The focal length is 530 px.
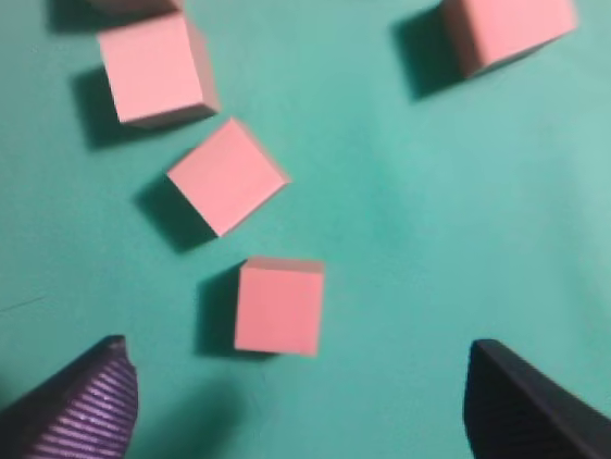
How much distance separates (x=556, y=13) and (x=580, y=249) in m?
0.091

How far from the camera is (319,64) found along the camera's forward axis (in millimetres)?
204

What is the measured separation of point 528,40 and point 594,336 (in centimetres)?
12.1

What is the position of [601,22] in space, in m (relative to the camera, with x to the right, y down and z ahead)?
(0.111, -0.077, 0.199)

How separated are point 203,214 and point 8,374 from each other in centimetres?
11.7

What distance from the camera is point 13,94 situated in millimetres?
209

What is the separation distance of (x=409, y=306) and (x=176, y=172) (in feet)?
0.346

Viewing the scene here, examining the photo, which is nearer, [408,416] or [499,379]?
[499,379]

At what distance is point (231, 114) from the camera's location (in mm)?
208

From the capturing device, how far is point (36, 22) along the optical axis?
0.206 meters

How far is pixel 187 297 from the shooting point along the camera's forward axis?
21.8 cm

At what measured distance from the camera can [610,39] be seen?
0.657 ft

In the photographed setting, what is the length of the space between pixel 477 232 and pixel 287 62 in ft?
0.328

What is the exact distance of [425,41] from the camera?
0.201 meters

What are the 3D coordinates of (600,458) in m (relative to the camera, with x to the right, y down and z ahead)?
(0.040, 0.031, 0.075)

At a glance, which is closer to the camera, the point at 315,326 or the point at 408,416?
the point at 315,326

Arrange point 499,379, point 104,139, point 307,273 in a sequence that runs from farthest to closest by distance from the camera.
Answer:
point 104,139
point 307,273
point 499,379

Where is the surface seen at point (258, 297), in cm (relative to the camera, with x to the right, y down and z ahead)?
(-1.7, 2.4, 18.8)

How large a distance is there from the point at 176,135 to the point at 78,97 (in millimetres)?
41

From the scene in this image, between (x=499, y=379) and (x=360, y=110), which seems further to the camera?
(x=360, y=110)

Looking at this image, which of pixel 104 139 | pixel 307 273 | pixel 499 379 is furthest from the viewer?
pixel 104 139

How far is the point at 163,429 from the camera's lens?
0.226 m

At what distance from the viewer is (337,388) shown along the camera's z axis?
0.222m
